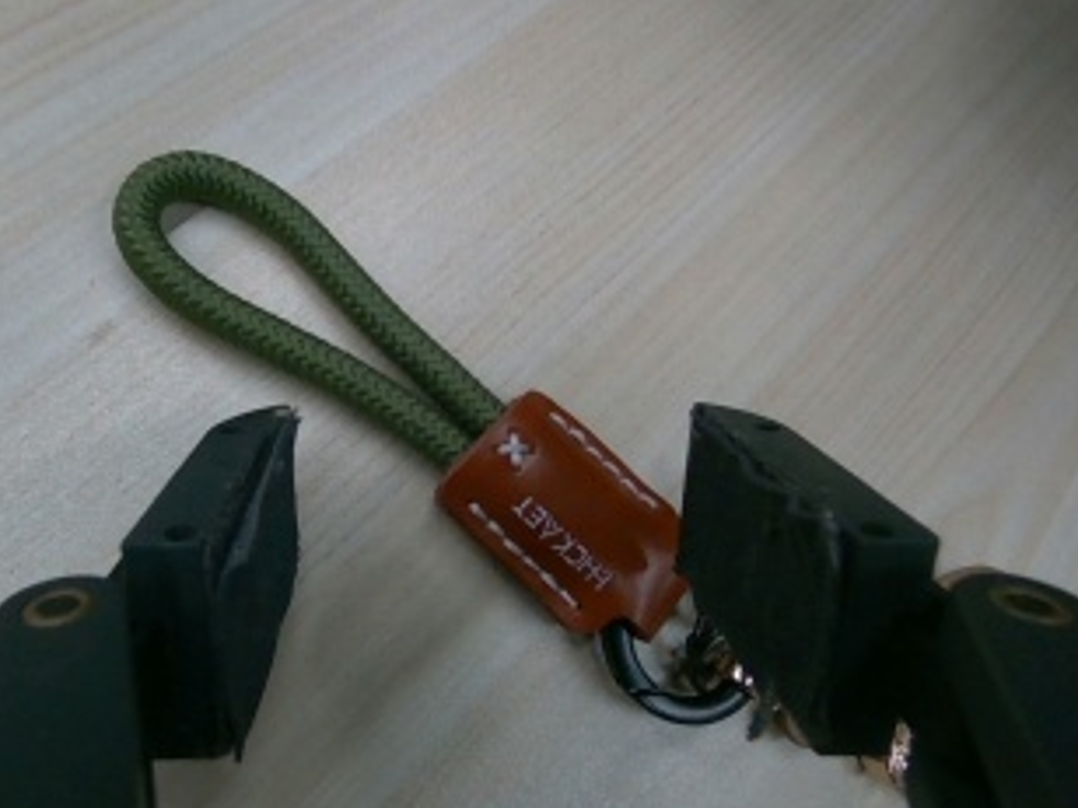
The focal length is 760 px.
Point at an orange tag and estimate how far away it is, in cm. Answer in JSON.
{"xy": [540, 491], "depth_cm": 11.4}
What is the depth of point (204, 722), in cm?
7.0
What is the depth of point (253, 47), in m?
0.132
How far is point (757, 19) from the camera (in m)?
0.157
